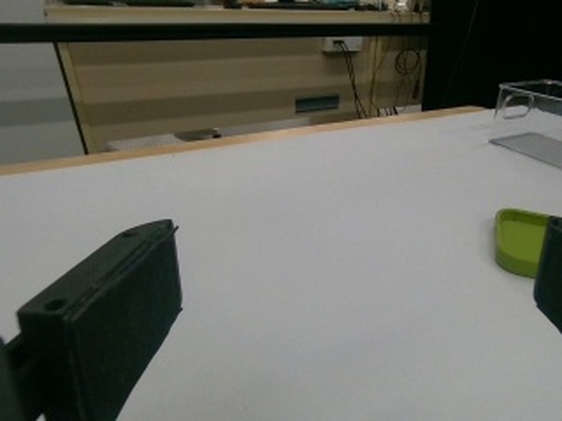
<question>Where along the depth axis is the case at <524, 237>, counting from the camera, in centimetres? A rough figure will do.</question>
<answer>27 centimetres from the camera.</answer>
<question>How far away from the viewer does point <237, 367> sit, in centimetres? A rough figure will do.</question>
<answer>19 centimetres, roughly.</answer>
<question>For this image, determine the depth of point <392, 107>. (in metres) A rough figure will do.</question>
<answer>Point <392, 107> sits about 1.81 metres away.</answer>
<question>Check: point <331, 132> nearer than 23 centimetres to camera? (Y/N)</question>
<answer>N</answer>
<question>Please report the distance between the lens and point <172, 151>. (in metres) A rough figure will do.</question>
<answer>Estimated at 0.52 metres.</answer>
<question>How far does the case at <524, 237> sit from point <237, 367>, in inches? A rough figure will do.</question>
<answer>About 9 inches, straight-line.</answer>
